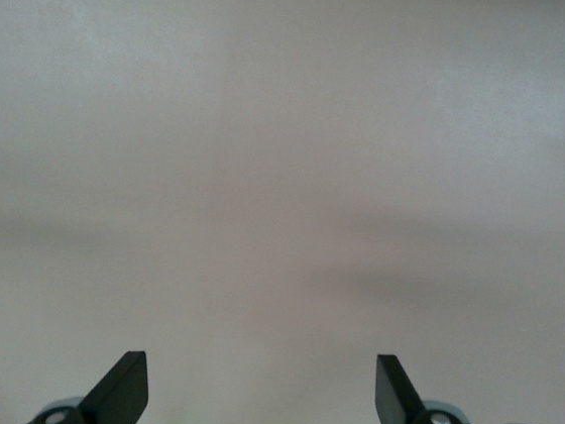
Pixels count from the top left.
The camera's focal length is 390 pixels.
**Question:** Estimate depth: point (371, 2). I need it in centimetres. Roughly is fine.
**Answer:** 51

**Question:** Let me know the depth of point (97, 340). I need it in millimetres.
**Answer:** 616

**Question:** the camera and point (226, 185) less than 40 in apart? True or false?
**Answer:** True.

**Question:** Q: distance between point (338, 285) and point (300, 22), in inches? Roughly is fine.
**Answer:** 15

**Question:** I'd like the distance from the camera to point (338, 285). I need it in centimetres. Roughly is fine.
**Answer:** 60

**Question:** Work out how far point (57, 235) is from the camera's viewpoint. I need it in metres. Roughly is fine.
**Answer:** 0.57

